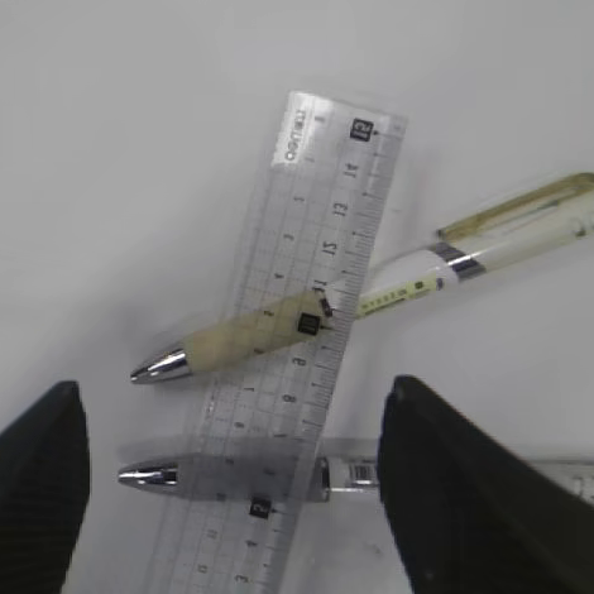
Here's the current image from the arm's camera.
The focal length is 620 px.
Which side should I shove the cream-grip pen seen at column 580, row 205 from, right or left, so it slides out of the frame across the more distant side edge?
right
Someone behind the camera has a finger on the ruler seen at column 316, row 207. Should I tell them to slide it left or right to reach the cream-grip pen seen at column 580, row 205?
right
